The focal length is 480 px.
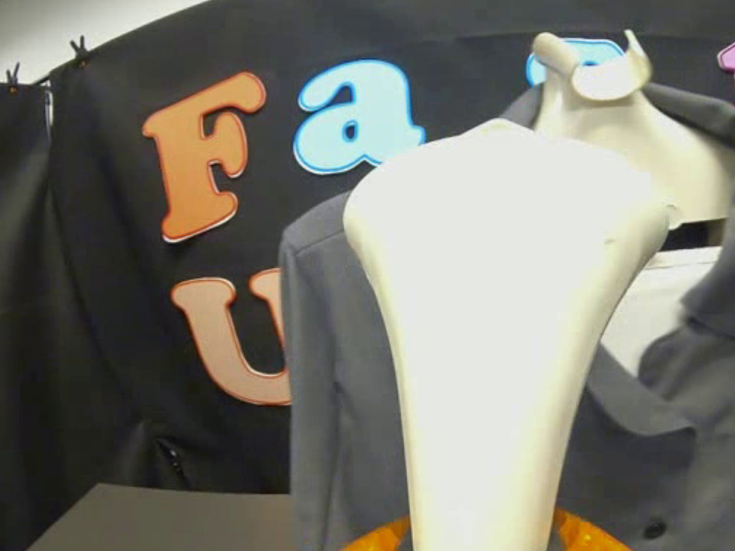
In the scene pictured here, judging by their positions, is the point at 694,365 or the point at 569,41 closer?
the point at 694,365

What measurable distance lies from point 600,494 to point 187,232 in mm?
955

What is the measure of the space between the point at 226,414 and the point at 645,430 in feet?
3.401

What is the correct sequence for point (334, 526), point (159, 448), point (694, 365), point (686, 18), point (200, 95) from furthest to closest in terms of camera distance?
point (159, 448) → point (200, 95) → point (686, 18) → point (334, 526) → point (694, 365)

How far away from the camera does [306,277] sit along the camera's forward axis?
0.253m

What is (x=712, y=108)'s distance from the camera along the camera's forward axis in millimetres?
192

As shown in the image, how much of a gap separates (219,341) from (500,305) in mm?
987

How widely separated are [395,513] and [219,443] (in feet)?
3.262

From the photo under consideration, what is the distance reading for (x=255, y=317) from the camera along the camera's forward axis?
97.3cm

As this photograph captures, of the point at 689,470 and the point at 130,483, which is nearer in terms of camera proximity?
the point at 689,470

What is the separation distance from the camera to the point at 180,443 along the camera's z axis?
113.6 centimetres

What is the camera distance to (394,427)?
23.6cm

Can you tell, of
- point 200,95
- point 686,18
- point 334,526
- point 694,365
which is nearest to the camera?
point 694,365

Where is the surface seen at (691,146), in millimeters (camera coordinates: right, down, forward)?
(168, -86, 206)

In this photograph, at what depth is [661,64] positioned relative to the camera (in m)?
0.703

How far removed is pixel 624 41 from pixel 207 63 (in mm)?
845

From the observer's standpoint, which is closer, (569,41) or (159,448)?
(569,41)

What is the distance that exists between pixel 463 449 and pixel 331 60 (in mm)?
930

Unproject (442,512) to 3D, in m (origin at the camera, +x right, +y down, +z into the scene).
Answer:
(0.015, 0.063, 0.097)

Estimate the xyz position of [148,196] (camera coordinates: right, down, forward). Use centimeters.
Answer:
(-50.0, -20.9, 98.3)

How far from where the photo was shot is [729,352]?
0.615 ft

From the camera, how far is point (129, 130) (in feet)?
3.167

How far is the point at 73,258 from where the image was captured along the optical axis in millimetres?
1009
